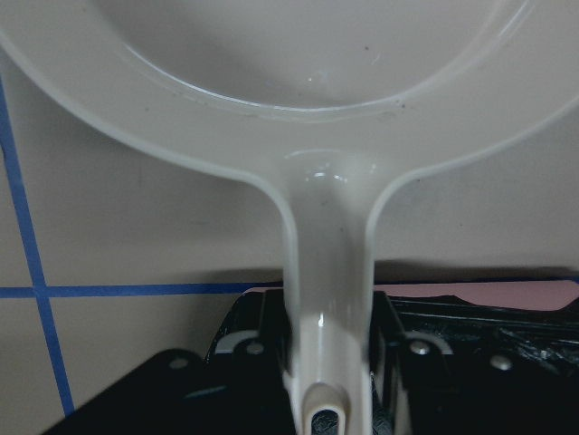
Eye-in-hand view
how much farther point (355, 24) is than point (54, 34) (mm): 38
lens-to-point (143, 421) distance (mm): 84
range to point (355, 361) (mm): 141
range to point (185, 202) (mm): 308
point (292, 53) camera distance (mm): 183
